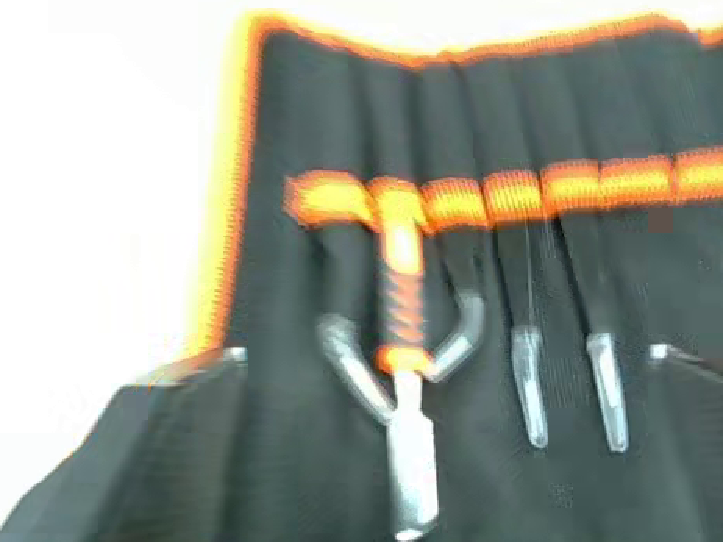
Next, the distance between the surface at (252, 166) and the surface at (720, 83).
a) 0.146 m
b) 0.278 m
a
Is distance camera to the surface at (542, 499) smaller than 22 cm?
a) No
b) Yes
b
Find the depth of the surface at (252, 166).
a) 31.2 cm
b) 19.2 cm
b
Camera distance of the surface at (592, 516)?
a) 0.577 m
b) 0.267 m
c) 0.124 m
c
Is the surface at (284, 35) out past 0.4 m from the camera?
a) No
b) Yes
a
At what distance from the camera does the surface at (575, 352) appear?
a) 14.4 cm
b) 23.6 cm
a
